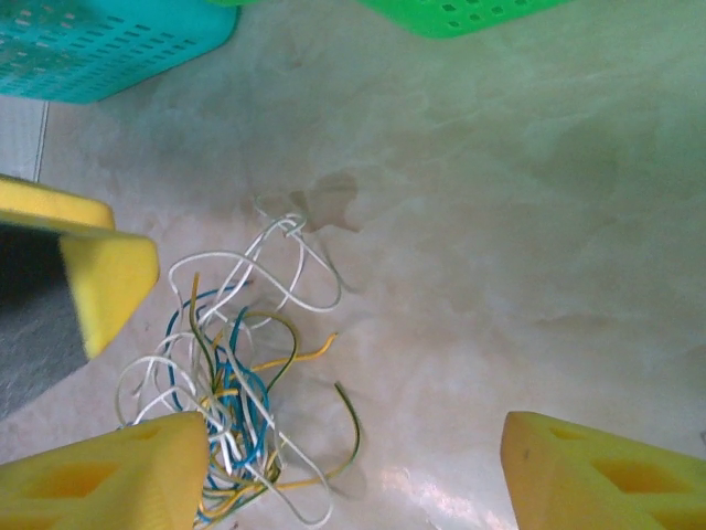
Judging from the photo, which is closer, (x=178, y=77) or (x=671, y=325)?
(x=671, y=325)

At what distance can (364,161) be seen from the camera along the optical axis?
18.6 centimetres

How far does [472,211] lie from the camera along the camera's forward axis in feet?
0.510

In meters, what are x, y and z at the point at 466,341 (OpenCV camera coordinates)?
(0.040, 0.025, 0.153)

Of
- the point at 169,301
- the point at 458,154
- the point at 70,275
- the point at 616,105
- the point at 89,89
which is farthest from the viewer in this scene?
the point at 89,89

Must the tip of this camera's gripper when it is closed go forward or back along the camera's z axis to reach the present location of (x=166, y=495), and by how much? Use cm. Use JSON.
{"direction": "back", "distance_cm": 1.9}

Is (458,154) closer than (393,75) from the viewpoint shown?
Yes

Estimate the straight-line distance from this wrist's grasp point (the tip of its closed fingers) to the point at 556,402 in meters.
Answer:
0.075

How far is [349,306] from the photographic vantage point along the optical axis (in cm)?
18.4

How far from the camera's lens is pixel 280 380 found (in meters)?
0.202

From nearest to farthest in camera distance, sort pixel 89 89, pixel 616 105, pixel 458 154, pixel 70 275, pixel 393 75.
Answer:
pixel 70 275
pixel 616 105
pixel 458 154
pixel 393 75
pixel 89 89

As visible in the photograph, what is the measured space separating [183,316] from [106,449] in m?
0.186

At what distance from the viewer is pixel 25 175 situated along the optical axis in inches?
15.81

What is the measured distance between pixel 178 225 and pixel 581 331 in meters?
0.225

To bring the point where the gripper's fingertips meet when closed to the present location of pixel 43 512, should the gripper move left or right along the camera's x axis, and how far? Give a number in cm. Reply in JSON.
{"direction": "left", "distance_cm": 4.2}

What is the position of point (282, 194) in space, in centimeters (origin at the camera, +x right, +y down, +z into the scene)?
(-3.4, -3.7, 21.3)

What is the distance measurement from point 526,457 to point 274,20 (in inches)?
9.28

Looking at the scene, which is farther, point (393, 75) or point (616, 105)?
point (393, 75)

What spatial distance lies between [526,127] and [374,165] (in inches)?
2.43

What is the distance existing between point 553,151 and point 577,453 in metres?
0.102

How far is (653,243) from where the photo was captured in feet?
0.403

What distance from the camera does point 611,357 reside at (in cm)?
12.6

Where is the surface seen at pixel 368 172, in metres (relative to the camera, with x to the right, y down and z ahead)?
(0.007, -0.041, 0.184)

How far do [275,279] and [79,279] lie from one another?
4.16 inches

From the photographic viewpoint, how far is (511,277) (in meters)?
0.145

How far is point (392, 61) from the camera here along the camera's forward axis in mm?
182

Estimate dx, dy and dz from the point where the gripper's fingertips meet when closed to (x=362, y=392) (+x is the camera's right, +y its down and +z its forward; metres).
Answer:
(0.003, 0.014, 0.082)
